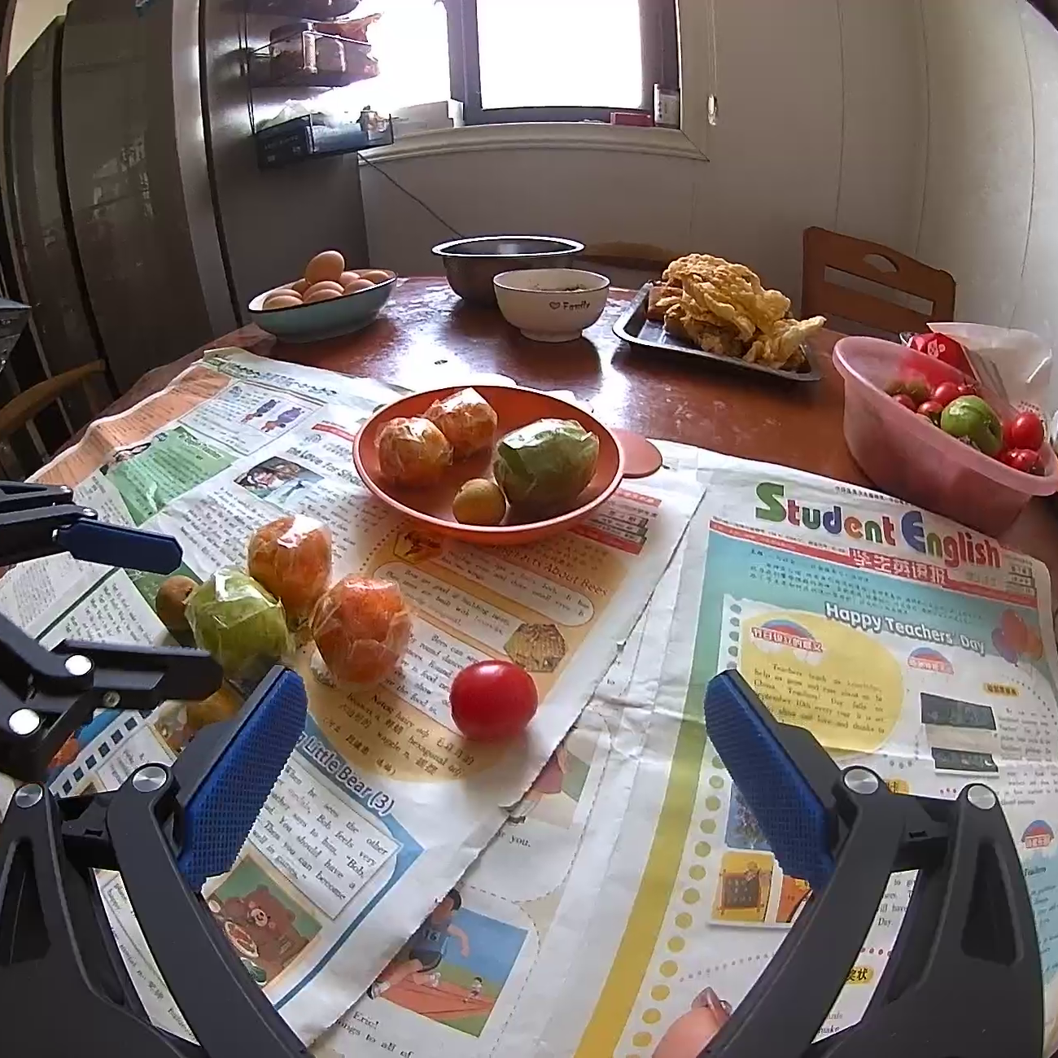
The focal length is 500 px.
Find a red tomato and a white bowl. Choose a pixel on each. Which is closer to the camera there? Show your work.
Red tomato: at (492, 698), depth ≈ 15.8 cm
White bowl: at (552, 303), depth ≈ 41.1 cm
Compare the depths: 15.8 < 41.1
Closer to the camera: red tomato
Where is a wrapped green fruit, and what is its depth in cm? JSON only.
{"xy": [238, 623], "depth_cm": 16.5}
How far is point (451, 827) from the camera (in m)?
0.142
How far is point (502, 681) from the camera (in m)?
0.161
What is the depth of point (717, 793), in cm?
14.5
